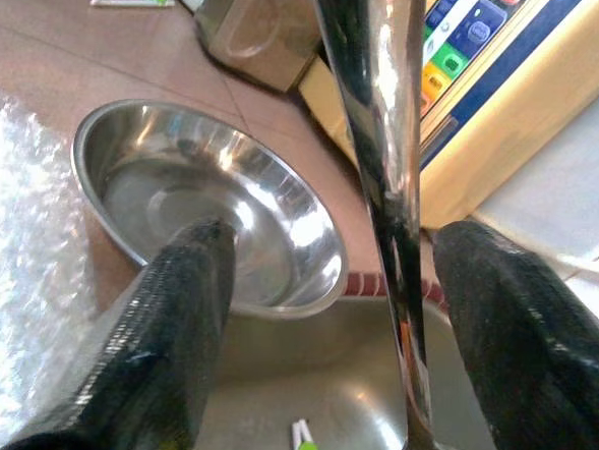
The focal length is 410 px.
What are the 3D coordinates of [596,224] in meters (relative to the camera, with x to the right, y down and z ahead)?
(0.288, -0.001, 0.388)

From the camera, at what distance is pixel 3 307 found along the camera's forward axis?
0.118m

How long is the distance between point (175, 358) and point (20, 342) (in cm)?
7.9

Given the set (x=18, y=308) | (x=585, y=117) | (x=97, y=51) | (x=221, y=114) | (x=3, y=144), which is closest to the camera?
(x=18, y=308)

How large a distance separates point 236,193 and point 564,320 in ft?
0.789

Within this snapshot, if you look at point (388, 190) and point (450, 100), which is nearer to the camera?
point (388, 190)

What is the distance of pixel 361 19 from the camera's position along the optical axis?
65 millimetres

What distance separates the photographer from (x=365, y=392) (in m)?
0.399

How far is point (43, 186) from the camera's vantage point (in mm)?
155

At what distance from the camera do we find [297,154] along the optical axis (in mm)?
395

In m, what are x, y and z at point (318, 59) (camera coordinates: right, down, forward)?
(0.021, -0.184, 0.451)

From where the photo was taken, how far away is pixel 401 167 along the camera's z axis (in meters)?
0.078

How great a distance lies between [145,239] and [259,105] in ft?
0.848

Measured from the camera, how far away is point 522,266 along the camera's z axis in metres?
0.073

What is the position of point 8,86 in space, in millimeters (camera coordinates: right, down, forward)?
(-168, -80, 235)

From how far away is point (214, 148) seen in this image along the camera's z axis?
0.920ft

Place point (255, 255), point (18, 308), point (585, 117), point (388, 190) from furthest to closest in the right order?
point (585, 117) → point (255, 255) → point (18, 308) → point (388, 190)

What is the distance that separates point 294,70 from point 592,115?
0.310m

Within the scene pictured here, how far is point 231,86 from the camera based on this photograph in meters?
0.418

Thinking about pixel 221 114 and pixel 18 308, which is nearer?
pixel 18 308

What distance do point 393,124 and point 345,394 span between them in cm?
37.0

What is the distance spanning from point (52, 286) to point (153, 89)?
0.237 m
